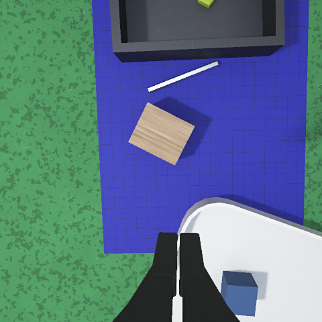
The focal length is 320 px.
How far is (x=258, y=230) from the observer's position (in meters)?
0.339

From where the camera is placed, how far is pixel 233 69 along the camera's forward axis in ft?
1.064

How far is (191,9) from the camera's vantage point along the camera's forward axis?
1.040 feet

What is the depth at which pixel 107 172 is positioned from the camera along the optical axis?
1.127 ft

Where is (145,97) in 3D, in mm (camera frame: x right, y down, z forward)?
(-16, -66, 332)

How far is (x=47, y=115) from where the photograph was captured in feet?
1.116

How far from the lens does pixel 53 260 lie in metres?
0.358

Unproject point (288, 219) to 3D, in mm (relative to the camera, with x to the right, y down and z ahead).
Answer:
(140, 64, 339)

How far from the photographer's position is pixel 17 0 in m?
0.329

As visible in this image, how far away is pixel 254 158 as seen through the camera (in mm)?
333

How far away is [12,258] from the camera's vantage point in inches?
14.19
